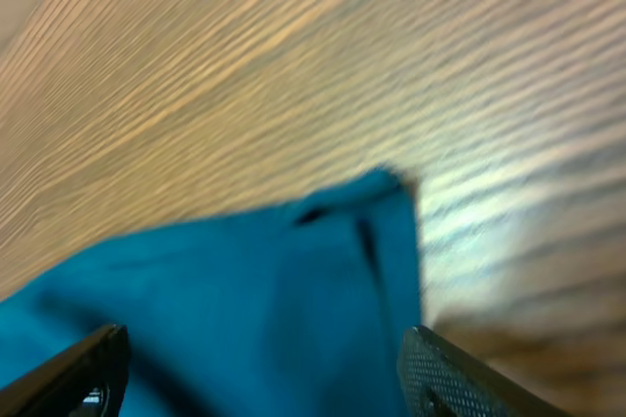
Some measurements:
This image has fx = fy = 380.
Ignoring sideways offset, the cloth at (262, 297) is ahead of the fingertips along the gripper's pointing direction by 5 cm.
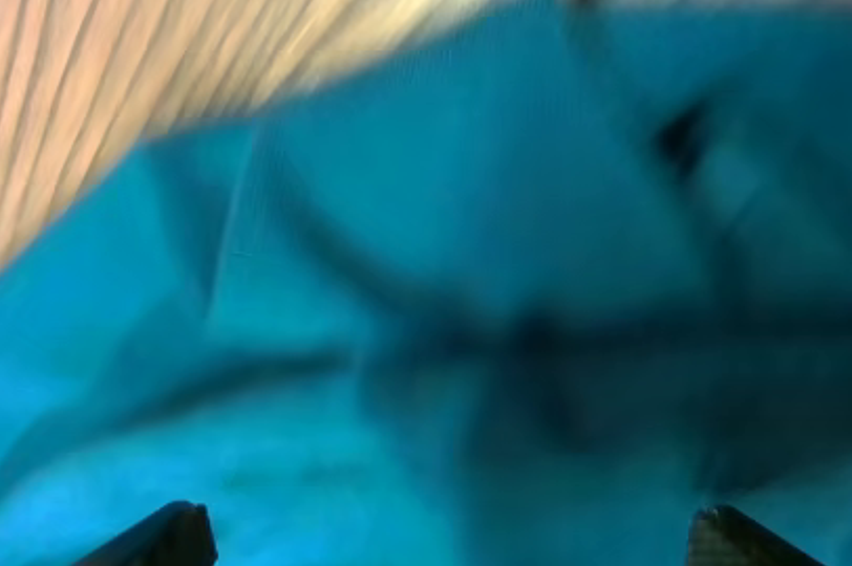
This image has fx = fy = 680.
Ignoring sideways offset, the cloth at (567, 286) is ahead of the fingertips along the gripper's pointing direction by 5 cm.
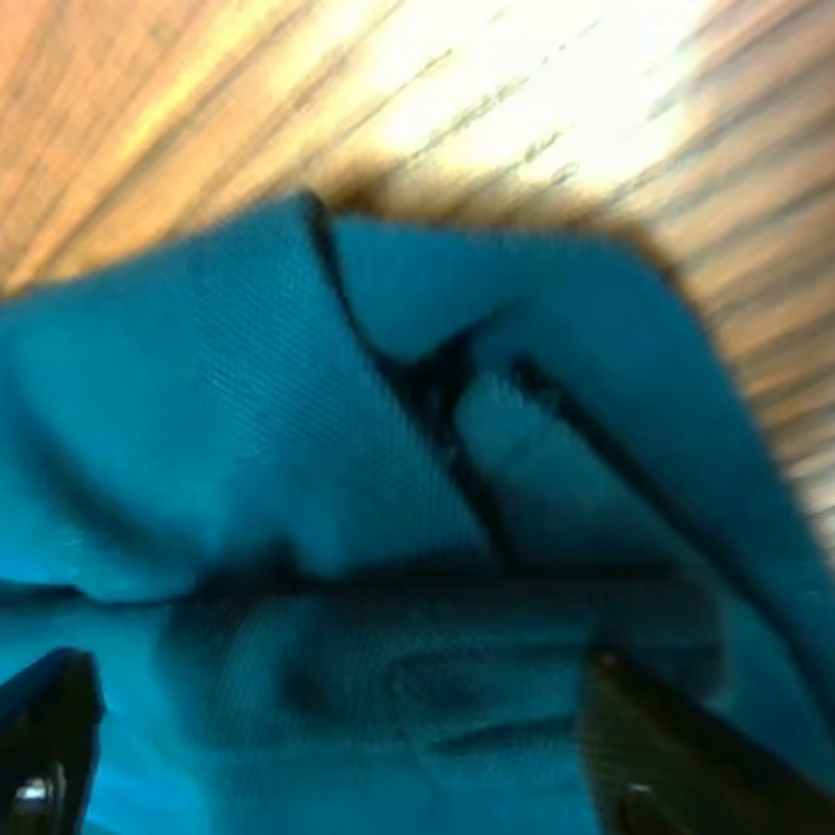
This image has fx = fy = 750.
Ignoring sideways offset, the cloth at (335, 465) is ahead of the fingertips along the gripper's pointing direction by 2 cm.
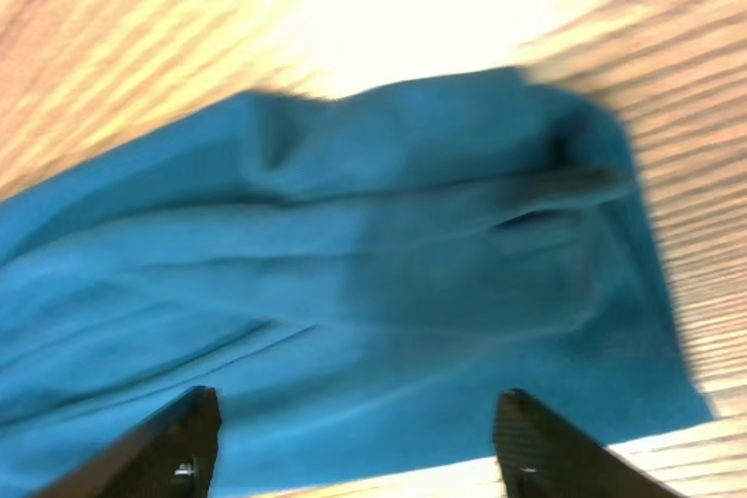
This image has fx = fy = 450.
Ignoring sideways offset, the cloth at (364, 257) is ahead of the fingertips along the gripper's pointing direction by 9 cm.
